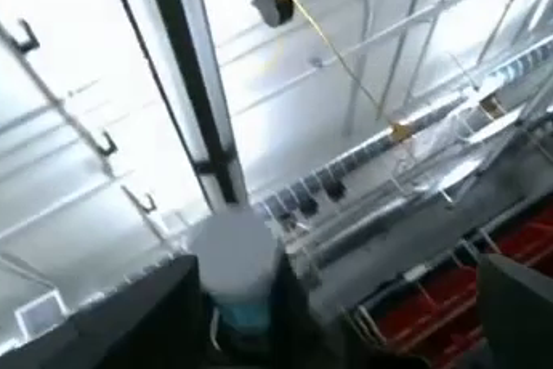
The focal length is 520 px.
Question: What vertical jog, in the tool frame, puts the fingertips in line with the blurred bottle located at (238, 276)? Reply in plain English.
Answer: In the end effector frame, the vertical misalignment between the approach axis and the blurred bottle located at (238, 276) is 0.8 inches down.

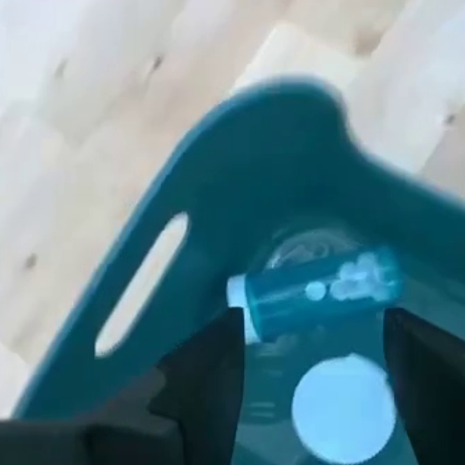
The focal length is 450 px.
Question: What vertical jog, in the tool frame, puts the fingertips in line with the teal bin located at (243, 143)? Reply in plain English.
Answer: In the end effector frame, the vertical misalignment between the approach axis and the teal bin is 1.6 inches up.

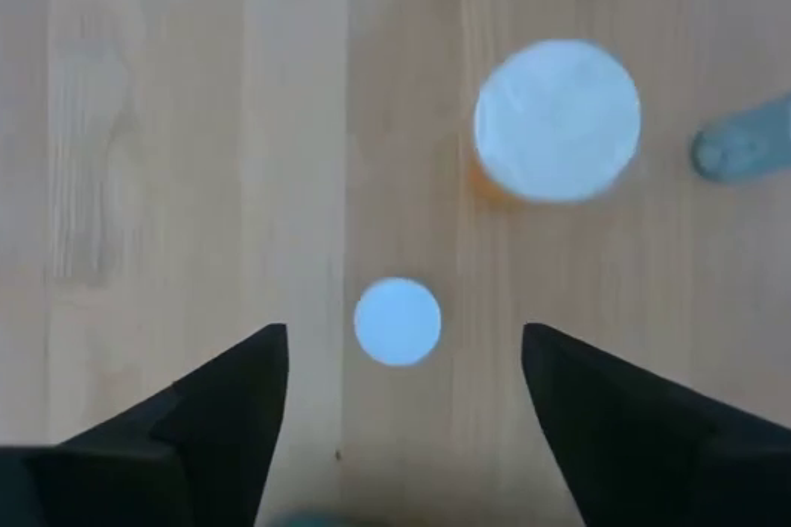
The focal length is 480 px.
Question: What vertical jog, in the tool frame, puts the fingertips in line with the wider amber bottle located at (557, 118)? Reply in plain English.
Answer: In the end effector frame, the vertical misalignment between the approach axis and the wider amber bottle located at (557, 118) is 1.9 inches up.

